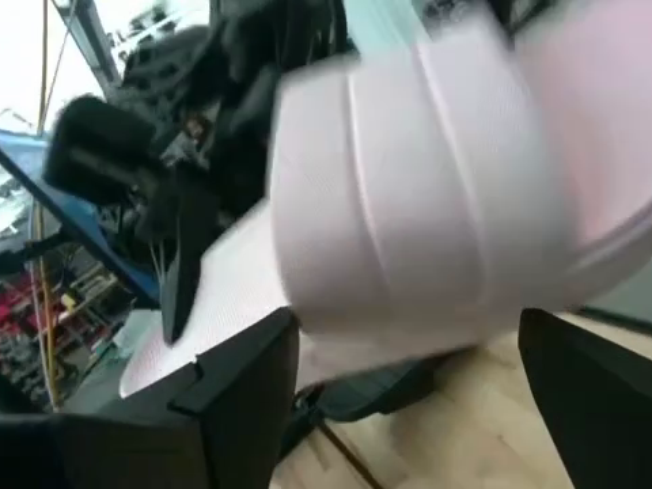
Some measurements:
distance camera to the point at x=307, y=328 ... 11.2 cm
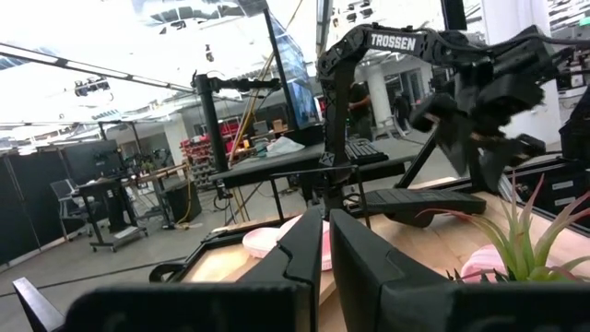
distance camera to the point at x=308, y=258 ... 6.7 cm
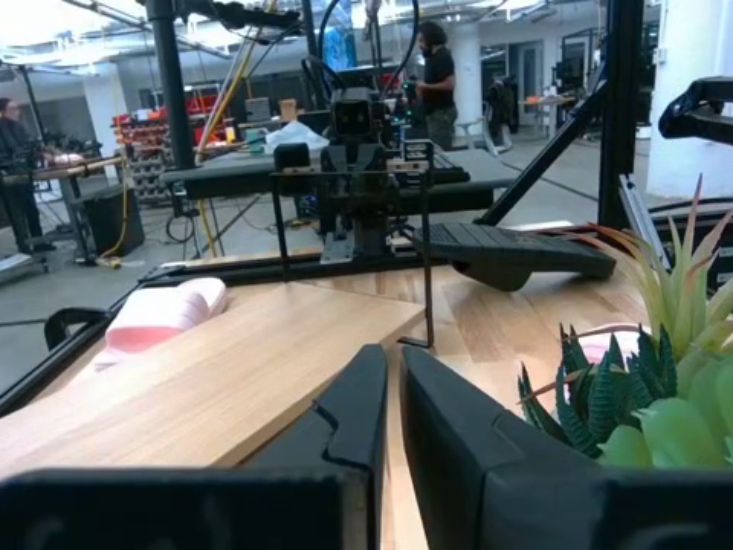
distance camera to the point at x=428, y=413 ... 7.8 cm
